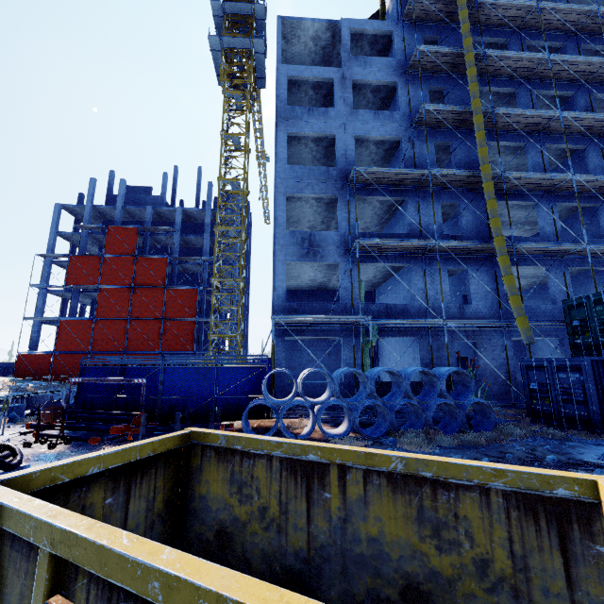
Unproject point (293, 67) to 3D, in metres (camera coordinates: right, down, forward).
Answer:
(-0.55, -14.48, 18.64)

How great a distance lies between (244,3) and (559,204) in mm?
35612

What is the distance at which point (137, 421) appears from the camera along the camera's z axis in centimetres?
1047

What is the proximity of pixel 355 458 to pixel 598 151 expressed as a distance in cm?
2671

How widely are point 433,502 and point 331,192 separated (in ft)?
54.8

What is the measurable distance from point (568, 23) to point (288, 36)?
18.5 metres

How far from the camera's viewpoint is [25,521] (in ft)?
4.82

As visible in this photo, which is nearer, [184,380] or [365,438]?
[365,438]

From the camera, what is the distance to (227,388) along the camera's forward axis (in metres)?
11.5

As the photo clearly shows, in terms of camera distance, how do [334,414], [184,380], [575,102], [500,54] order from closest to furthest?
[184,380] < [334,414] < [500,54] < [575,102]

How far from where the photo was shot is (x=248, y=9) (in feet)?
105

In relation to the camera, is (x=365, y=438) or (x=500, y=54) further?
(x=500, y=54)

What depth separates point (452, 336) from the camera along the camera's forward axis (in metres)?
15.9

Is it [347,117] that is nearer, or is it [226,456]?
[226,456]

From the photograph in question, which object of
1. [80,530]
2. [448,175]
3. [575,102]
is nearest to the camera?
[80,530]

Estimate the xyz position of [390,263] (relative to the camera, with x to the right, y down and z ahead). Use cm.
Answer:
(481, -208, 1645)

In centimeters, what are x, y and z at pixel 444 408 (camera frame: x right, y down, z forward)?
(534, 399, 1134)

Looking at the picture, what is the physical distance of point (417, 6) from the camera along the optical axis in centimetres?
1894

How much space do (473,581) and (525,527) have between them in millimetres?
522

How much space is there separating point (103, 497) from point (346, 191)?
17166 millimetres

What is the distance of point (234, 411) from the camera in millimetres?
11352

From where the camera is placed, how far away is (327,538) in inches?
98.8

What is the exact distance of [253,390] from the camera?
11547 millimetres
